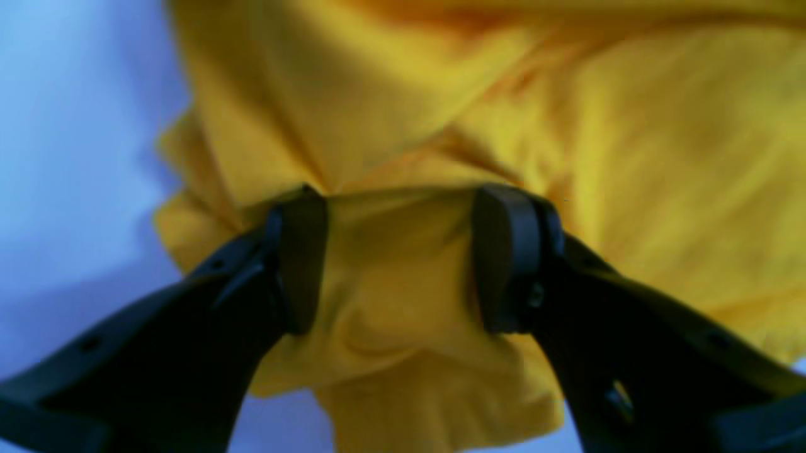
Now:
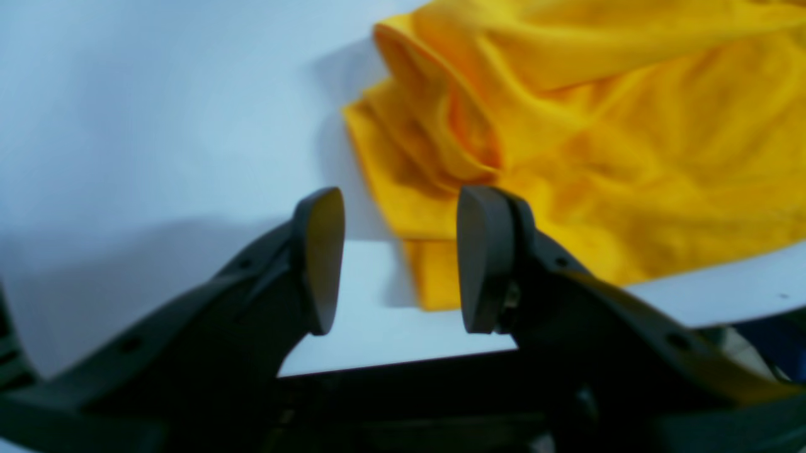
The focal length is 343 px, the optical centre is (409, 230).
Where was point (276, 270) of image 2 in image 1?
on the gripper
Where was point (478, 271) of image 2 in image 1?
on the gripper
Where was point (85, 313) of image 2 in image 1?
out of view
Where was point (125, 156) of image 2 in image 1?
out of view
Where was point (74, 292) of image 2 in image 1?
out of view
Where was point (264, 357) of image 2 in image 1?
on the gripper
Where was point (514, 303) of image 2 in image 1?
on the gripper
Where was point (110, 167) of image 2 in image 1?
out of view
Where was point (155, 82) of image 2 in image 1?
out of view
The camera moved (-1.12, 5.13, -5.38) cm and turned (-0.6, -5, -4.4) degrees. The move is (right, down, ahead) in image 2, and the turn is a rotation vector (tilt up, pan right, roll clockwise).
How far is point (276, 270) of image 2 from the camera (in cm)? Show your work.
In image 1: it moves with the camera, so can't triangulate
Estimated depth: about 8.2 cm
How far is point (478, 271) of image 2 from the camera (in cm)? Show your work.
In image 1: it moves with the camera, so can't triangulate
Estimated depth: about 9.2 cm
